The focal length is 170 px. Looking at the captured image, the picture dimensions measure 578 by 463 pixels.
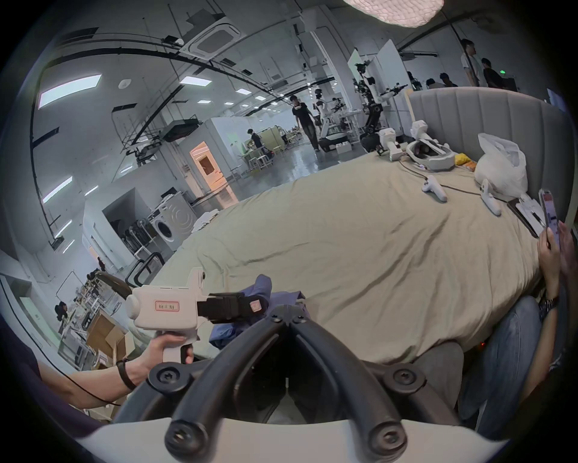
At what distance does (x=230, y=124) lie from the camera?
641.6 centimetres

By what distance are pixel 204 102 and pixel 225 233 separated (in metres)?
8.102

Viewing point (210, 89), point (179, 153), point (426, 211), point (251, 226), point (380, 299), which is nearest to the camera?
point (380, 299)

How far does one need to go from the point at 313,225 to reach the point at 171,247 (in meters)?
3.011

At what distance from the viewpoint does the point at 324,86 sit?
5555mm

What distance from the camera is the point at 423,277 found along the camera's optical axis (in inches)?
12.13

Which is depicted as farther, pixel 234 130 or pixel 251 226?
pixel 234 130

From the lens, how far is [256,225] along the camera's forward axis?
2.994 ft

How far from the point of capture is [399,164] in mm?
803

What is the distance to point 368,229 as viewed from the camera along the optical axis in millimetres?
524

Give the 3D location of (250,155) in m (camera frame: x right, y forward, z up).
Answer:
(-1.611, 6.532, 3.146)

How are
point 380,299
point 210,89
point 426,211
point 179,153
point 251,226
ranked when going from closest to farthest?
point 380,299 < point 426,211 < point 251,226 < point 210,89 < point 179,153

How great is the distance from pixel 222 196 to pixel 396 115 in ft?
17.126

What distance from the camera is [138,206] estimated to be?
213.01 inches

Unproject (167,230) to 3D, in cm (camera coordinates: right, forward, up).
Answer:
(-201.7, 237.8, 2.7)

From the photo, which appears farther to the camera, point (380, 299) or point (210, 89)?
point (210, 89)

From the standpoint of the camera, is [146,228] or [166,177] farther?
[166,177]

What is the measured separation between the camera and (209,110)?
19.178 ft

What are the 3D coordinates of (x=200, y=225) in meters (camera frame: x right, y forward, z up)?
(-0.790, 1.397, 0.052)

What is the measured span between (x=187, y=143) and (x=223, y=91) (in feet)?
9.342

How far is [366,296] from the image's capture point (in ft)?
1.149

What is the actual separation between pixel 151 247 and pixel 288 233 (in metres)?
6.851

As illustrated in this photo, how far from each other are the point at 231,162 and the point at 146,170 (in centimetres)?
403.3
